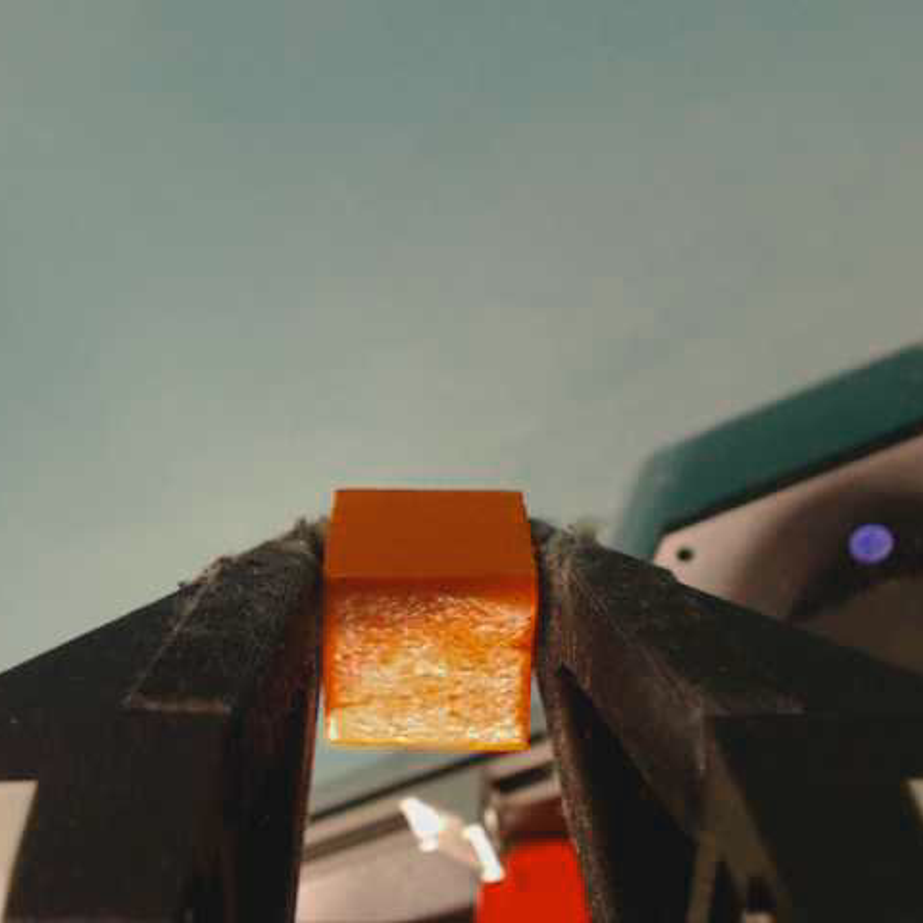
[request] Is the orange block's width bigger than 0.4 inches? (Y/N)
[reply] Y.
